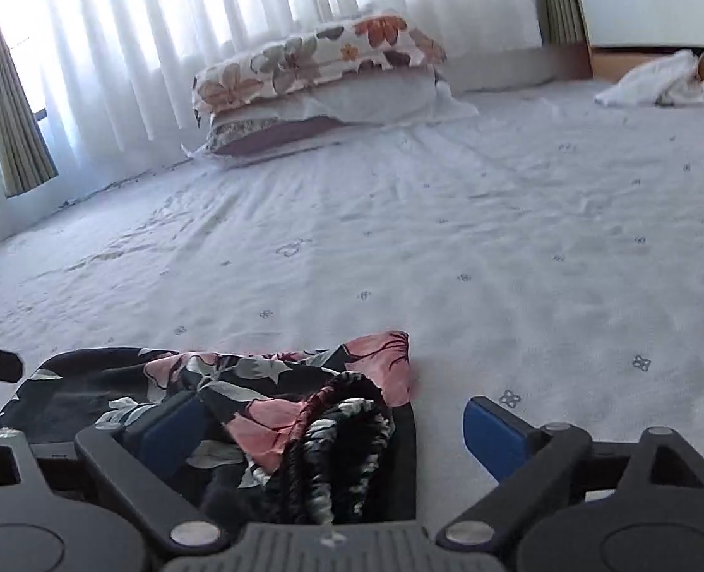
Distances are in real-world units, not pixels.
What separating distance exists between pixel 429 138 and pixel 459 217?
522 mm

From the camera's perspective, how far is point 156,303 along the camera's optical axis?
48.5 cm

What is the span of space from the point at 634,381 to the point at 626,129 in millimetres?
655

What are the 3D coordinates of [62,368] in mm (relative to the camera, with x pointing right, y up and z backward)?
(-230, -66, -320)

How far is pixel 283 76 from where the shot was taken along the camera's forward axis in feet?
3.864

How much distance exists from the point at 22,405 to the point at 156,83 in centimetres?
164.9

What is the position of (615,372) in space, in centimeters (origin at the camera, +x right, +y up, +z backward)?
(15.1, -4.9, -23.6)

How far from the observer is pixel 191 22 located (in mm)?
1500

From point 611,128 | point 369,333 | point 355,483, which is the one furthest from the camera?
point 611,128

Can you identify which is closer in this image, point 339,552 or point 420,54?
point 339,552

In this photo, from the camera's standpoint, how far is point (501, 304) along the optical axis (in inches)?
13.11

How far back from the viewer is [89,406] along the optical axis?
0.282m

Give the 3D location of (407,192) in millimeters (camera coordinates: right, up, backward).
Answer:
(78, 129, -646)

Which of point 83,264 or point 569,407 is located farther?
point 83,264

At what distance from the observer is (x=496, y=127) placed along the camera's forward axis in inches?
37.61

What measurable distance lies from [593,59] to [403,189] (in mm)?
1283

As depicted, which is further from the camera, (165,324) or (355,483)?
(165,324)

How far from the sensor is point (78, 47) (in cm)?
148.2

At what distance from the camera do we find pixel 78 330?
467 mm

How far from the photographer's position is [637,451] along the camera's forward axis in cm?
7.4

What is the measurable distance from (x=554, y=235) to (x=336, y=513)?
342 millimetres

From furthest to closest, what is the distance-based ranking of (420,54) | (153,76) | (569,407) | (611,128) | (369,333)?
1. (153,76)
2. (420,54)
3. (611,128)
4. (369,333)
5. (569,407)

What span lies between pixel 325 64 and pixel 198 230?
0.703 metres
